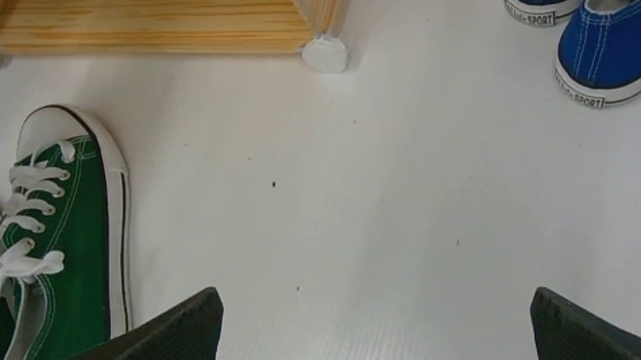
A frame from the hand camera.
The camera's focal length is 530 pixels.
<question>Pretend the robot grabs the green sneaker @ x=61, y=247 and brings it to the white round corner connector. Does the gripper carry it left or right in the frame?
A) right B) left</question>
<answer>A</answer>
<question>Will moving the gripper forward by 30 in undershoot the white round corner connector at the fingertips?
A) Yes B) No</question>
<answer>B</answer>
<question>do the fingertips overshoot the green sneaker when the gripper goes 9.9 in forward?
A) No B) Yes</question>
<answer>B</answer>
